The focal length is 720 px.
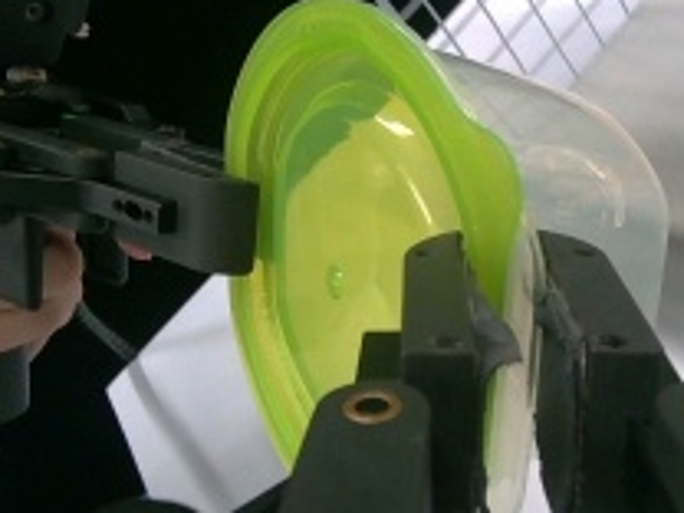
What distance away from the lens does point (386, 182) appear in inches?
5.35

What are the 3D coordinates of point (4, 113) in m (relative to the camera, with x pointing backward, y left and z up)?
(-0.210, 0.092, 0.039)

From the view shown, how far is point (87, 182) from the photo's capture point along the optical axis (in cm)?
18.2

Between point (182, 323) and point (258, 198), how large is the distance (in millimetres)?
357

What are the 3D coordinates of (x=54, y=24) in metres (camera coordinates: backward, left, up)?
(-0.219, 0.082, 0.067)

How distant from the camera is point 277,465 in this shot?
0.37 meters

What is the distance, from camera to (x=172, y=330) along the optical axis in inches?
20.94

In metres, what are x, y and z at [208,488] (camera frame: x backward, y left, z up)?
(-0.399, 0.070, -0.126)

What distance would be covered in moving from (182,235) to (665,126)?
0.23 metres

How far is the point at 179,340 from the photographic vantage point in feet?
1.71

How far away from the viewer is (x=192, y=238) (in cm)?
18.8

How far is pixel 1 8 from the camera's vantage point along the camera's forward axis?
206 millimetres

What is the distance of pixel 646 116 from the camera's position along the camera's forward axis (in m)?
0.32

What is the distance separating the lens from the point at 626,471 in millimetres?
71
